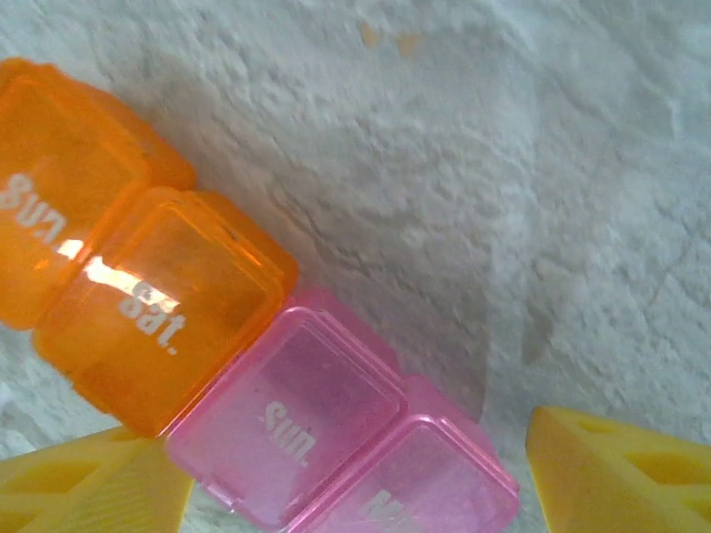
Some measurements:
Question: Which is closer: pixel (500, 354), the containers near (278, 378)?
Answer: The containers near (278, 378).

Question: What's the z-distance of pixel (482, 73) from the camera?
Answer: 8.6 cm.

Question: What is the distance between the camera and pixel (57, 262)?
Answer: 7.0 cm.

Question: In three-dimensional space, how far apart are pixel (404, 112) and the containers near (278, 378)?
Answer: 5.7 cm.

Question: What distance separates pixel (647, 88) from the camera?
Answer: 8.5 cm.

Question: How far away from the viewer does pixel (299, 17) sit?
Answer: 8.5 cm.

